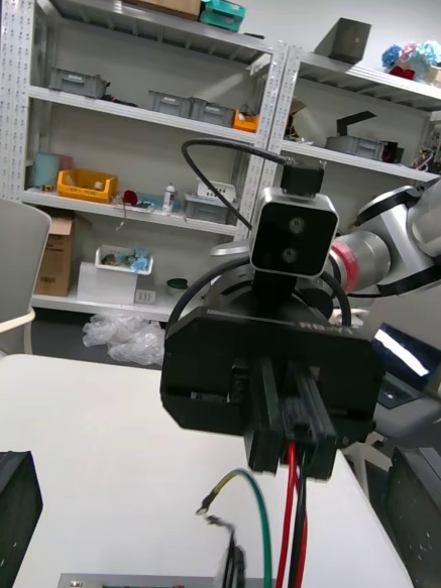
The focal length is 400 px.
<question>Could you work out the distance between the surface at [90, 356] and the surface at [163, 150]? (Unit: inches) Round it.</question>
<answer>Approx. 58 in</answer>
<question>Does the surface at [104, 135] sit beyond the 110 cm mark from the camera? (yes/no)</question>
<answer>Yes</answer>
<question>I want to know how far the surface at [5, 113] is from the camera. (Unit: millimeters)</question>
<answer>Approx. 2106 mm</answer>
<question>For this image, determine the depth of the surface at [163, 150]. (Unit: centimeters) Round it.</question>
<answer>Approx. 273 cm</answer>
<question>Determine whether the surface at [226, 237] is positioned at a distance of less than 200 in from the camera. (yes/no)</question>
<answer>Yes</answer>
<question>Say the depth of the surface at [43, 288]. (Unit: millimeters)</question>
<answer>Approx. 2531 mm</answer>
